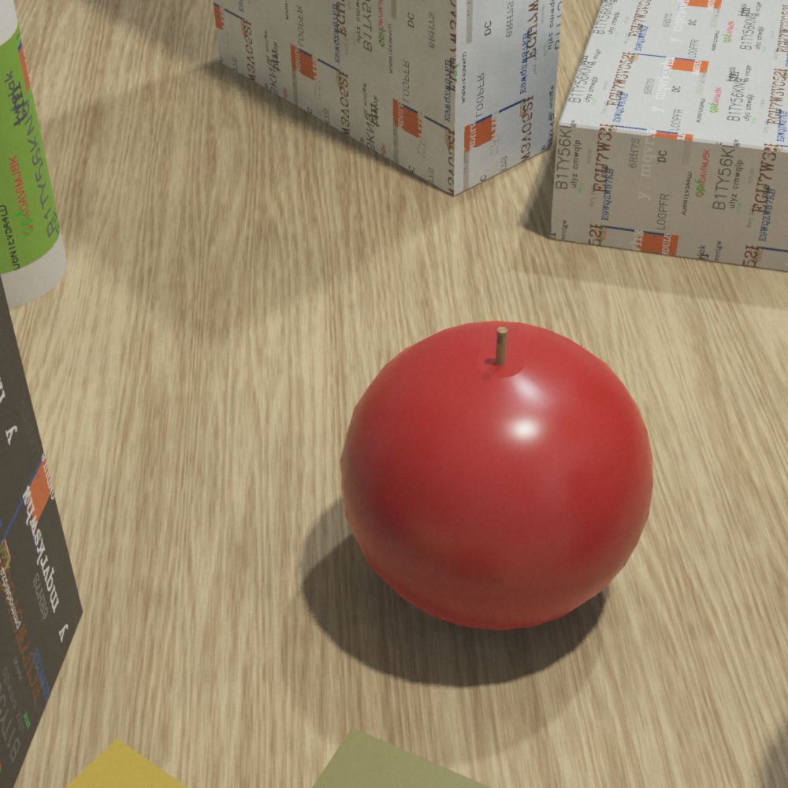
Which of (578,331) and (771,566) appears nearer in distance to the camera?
(771,566)

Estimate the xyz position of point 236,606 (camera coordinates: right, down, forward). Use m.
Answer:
(-0.044, 0.059, 0.381)

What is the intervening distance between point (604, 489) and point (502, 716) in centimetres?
6.7

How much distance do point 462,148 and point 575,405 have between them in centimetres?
21.7

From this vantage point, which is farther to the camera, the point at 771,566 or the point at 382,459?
the point at 771,566

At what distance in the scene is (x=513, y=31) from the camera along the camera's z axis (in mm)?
515

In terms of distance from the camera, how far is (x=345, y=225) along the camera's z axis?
0.525 meters

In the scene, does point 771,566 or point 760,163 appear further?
point 760,163

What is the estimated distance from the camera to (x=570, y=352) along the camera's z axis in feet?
1.146

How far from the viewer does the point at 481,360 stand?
0.341m

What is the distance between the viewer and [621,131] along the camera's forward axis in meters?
0.480

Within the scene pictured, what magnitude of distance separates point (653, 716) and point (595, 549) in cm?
5.0

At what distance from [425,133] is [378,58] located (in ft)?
0.114

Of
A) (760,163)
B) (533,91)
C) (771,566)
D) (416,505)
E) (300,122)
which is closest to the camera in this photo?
(416,505)

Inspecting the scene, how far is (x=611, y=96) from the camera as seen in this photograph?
1.634 feet

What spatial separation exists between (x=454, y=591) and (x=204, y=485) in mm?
111

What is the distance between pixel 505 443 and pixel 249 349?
0.163 meters

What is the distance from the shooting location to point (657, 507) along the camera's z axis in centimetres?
40.8

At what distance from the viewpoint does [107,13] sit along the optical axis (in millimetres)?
671

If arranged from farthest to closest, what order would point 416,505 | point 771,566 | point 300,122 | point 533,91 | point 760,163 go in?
point 300,122 → point 533,91 → point 760,163 → point 771,566 → point 416,505

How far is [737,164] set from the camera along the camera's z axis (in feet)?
1.560

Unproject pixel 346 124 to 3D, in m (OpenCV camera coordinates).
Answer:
(-0.020, -0.113, 0.573)

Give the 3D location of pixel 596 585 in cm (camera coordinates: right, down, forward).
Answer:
(5.1, 4.8, 34.7)
